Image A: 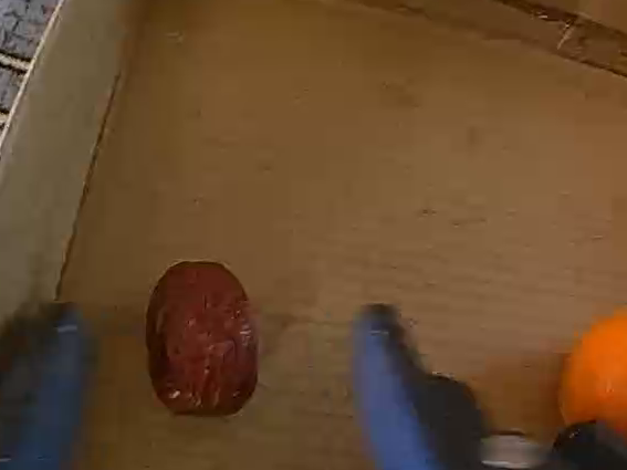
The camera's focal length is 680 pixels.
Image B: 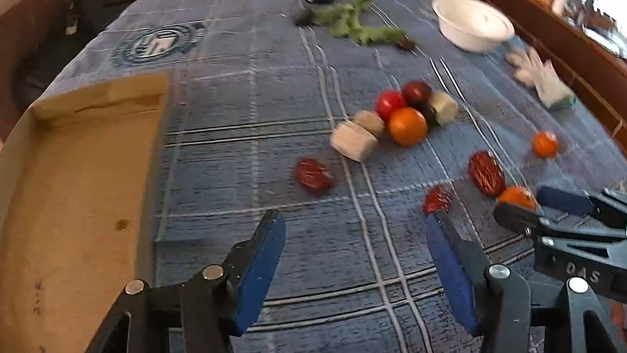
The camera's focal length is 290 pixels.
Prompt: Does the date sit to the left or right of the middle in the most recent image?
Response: right

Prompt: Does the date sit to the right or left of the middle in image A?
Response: left

